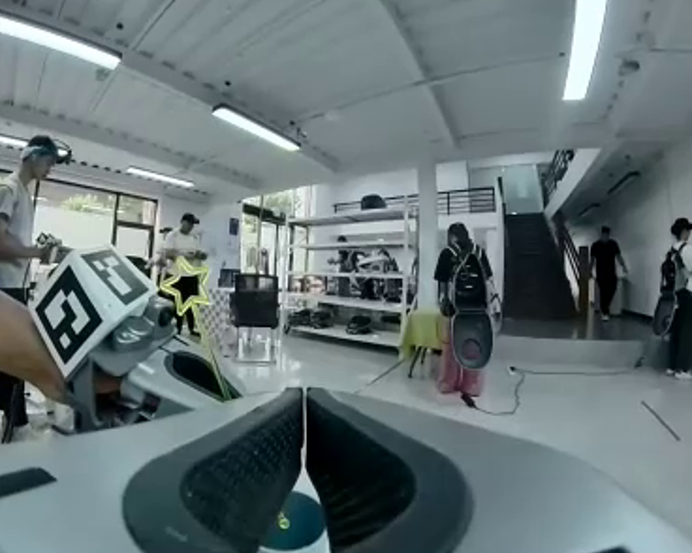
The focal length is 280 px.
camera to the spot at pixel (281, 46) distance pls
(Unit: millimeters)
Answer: 1882 mm
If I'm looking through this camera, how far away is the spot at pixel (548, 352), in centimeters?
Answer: 312.0 cm
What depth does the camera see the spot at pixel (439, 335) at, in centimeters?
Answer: 267.2 cm
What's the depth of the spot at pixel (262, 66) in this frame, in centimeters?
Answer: 212.1 cm
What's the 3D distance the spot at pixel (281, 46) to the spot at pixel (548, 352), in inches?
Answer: 168.5 in
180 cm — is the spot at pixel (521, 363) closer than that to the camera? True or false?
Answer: false
